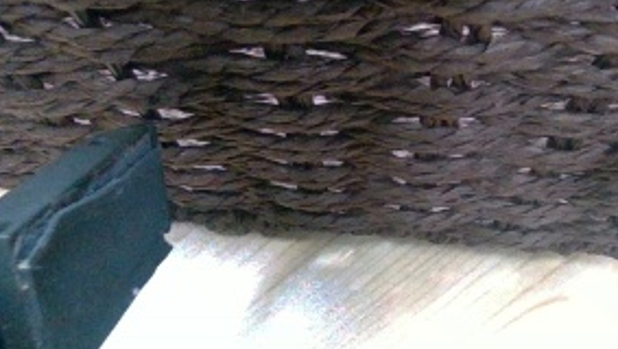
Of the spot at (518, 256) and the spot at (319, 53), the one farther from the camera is the spot at (518, 256).
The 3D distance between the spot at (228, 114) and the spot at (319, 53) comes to 26mm.
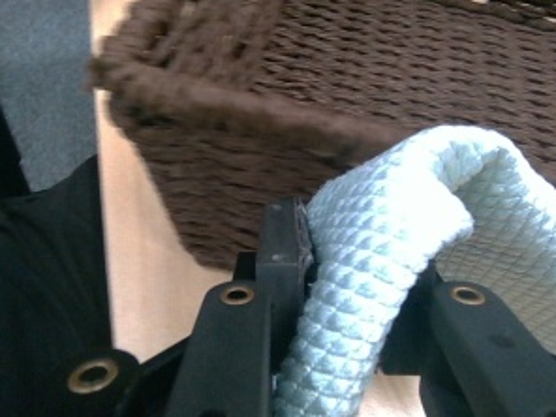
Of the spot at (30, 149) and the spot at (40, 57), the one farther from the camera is the spot at (40, 57).
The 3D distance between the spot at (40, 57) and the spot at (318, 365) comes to 1338mm.
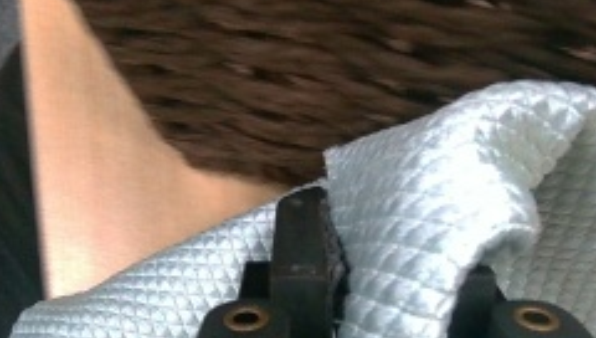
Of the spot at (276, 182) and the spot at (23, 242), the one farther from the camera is the spot at (23, 242).
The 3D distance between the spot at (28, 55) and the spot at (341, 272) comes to 135mm.
